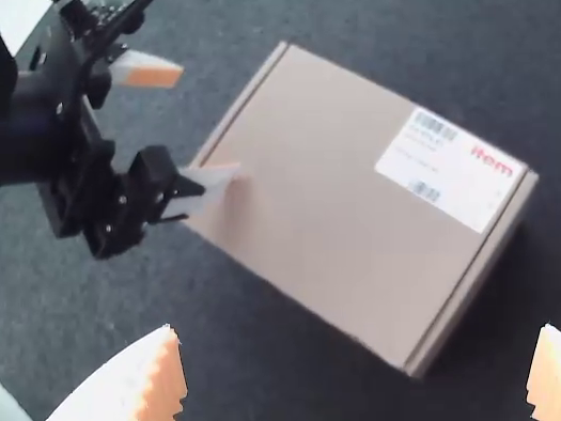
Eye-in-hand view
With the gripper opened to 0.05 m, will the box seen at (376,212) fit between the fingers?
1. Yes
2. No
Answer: 2
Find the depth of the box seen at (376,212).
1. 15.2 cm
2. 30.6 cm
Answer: 2
